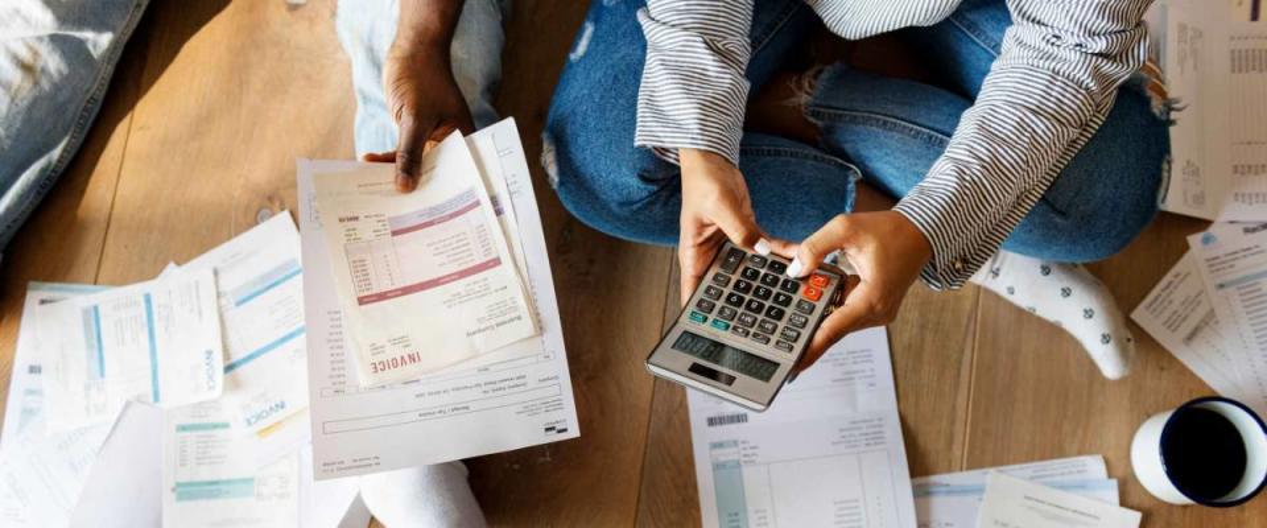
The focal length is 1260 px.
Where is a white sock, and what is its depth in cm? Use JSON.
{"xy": [1065, 305], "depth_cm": 110.6}
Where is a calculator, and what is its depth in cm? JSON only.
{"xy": [745, 326], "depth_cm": 90.3}
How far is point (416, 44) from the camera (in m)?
1.056
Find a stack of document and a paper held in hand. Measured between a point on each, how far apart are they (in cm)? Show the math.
Stack of document: at (430, 301), depth ≈ 102.2 cm
Paper held in hand: at (421, 267), depth ≈ 102.7 cm
Offset across the image ≈ 2.9 cm
Depth offset = 102.7 − 102.2 = 0.5 cm
Distance = √(offset across the image² + depth offset²) = √(2.9² + 0.5²) = 2.9 cm
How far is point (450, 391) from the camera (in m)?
1.019
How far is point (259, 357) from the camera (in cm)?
116.0
